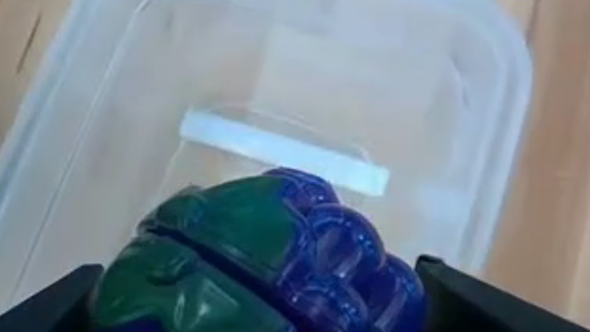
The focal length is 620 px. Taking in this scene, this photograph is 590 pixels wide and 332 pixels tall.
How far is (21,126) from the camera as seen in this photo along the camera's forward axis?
0.157m

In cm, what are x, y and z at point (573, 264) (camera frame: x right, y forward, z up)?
(9.8, 23.7, -3.6)

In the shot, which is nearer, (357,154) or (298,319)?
(298,319)

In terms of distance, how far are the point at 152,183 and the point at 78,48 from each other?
0.283 feet

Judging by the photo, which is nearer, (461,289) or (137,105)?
(461,289)

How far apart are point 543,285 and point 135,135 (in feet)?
0.534

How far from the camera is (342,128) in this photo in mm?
247

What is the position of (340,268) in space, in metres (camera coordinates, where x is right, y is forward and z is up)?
(0.006, 0.082, -0.013)

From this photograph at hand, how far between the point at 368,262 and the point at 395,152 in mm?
163

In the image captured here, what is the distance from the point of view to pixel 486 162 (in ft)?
0.517

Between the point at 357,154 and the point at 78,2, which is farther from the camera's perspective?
the point at 357,154

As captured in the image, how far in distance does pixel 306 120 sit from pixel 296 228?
6.62 inches

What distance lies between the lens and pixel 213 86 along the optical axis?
0.251m

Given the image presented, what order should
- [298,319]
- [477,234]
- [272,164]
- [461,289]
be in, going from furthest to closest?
[272,164] → [477,234] → [461,289] → [298,319]

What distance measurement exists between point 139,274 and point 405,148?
6.96 inches

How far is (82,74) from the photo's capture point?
17.0 cm

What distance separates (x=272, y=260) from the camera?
0.256 ft

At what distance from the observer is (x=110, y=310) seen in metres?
0.080

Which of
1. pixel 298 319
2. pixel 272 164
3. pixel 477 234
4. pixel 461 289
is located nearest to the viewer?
pixel 298 319

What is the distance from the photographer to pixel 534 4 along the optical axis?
261 mm

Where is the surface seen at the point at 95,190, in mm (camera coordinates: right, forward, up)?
(-81, 239, -10)

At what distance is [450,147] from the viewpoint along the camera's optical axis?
9.68 inches

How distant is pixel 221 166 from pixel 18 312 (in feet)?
0.539
